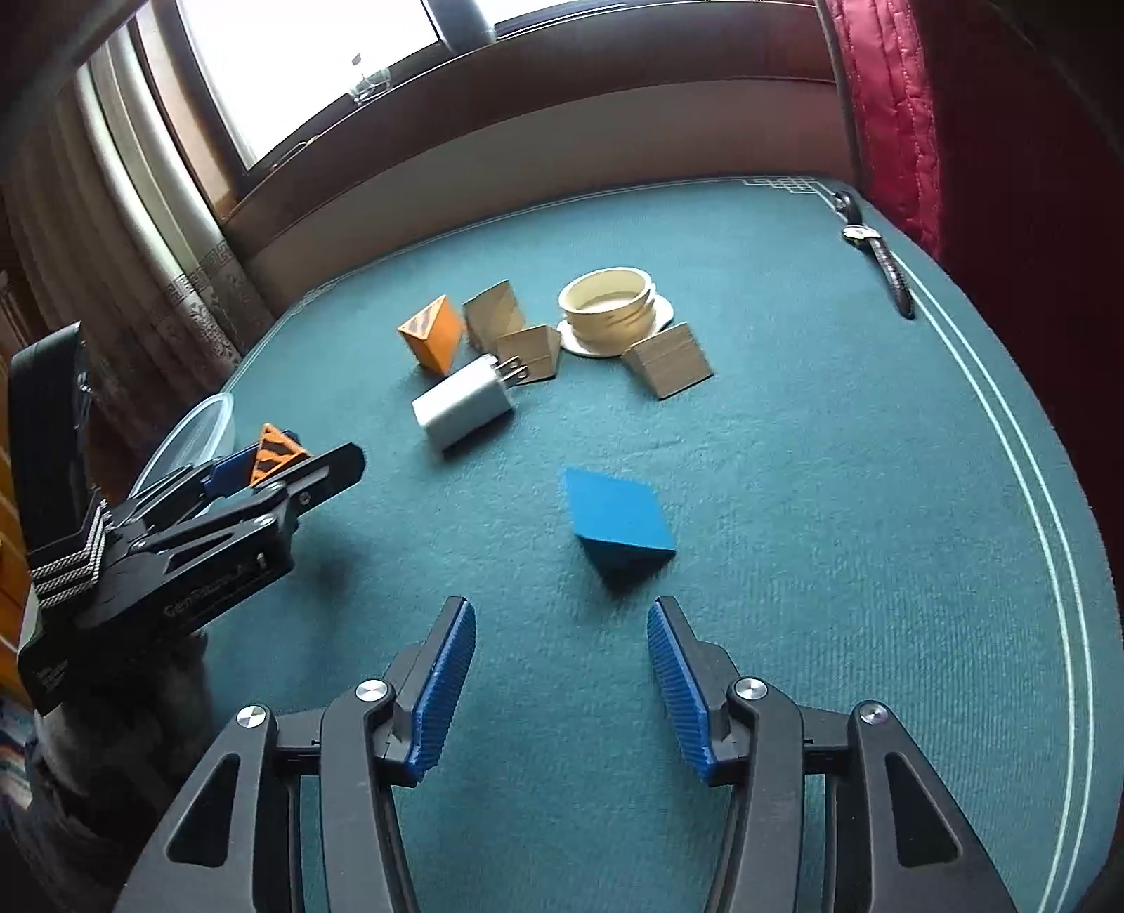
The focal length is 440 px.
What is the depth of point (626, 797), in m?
0.098
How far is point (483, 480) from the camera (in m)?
0.184
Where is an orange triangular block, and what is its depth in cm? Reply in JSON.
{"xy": [279, 451], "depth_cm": 16.2}
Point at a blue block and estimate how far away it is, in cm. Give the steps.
Position in the image: (618, 518)
Opposite edges: (612, 477), (630, 568)
Apparent size = sqrt((630 - 612)^2 + (568 - 477)^2) = 93 px
True size ≈ 3.1 cm
Distance = focal length * true size / apparent size = 440 * 3.1 / 93 = 14.7 cm
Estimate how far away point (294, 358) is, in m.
0.378
